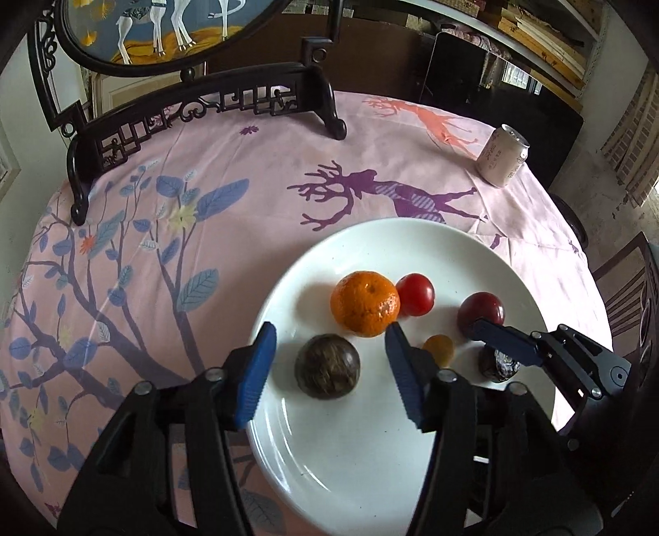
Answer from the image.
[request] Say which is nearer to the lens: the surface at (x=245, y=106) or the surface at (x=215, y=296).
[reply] the surface at (x=215, y=296)
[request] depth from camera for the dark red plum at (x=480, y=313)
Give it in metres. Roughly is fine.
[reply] 0.16 m
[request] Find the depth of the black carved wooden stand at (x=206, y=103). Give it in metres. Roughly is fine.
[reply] 0.26 m
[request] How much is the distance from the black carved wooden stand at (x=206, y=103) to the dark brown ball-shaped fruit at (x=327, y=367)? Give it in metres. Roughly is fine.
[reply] 0.33 m
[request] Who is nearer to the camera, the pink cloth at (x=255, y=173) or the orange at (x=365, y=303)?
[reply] the orange
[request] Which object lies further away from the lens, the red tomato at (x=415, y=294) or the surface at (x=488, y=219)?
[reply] the surface at (x=488, y=219)
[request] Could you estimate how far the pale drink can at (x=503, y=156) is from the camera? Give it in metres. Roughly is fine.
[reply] 0.28 m
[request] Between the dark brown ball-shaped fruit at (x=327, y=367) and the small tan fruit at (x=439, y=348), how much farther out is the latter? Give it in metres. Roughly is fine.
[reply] 0.02 m
